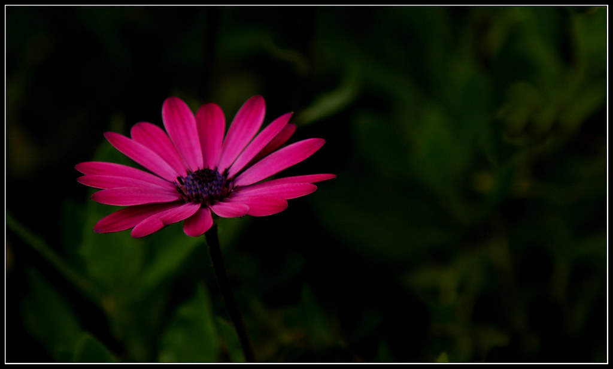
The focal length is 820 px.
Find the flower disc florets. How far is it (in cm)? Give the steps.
Pixel: (203, 186)
Edge pixels: (176, 187), (228, 185)
Size in pixels = sqrt((228 - 176)^2 + (187 - 185)^2) = 52 px
True size ≈ 1.2 cm
Depth = focal length * true size / size in pixels = 820 * 1.2 / 52 = 18.9 cm
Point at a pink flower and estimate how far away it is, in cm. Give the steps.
Pixel: (200, 169)
Edge pixels: (81, 182), (322, 145)
Size in pixels = sqrt((322 - 81)^2 + (182 - 145)^2) = 244 px
True size ≈ 5.8 cm
Depth = focal length * true size / size in pixels = 820 * 5.8 / 244 = 19.5 cm
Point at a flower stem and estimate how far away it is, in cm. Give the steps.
Pixel: (227, 292)
Edge pixels: (209, 229), (251, 362)
Size in pixels = sqrt((251 - 209)^2 + (362 - 229)^2) = 139 px
True size ≈ 3.0 cm
Depth = focal length * true size / size in pixels = 820 * 3.0 / 139 = 17.7 cm
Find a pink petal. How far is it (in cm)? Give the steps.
Pixel: (118, 183)
Edge pixels: (76, 179), (173, 186)
Size in pixels = sqrt((173 - 76)^2 + (186 - 179)^2) = 97 px
True size ≈ 2.2 cm
Depth = focal length * true size / size in pixels = 820 * 2.2 / 97 = 18.6 cm
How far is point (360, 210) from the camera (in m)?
0.28
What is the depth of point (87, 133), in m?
0.30
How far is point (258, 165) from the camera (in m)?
0.20
